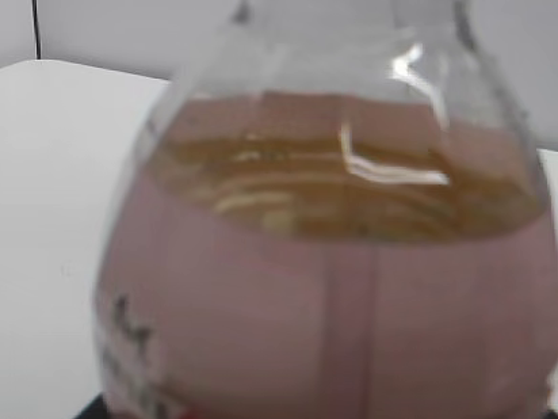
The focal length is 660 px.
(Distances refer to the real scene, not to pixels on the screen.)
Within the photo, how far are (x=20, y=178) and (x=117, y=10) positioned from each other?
26.6 centimetres

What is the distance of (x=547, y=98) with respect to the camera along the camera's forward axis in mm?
531

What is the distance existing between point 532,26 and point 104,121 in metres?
0.34

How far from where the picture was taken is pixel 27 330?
0.961ft

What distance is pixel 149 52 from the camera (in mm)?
637

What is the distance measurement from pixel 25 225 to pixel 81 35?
343mm

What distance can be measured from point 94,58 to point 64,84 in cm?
7.5

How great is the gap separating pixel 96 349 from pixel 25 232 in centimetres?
11.0

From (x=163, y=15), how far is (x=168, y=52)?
0.03m

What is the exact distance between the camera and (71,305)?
0.31 meters

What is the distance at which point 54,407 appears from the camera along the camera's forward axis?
0.833 ft

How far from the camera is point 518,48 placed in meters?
0.53

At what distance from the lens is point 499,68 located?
53.3cm

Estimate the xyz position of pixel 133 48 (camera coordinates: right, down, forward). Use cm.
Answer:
(-13.8, -15.4, 64.3)

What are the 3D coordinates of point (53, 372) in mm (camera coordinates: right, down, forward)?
(-90, 65, 271)

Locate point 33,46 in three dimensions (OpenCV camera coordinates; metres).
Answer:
(-0.248, -0.164, 0.687)

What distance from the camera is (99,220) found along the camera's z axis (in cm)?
38.7

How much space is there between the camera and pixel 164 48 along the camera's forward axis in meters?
0.63
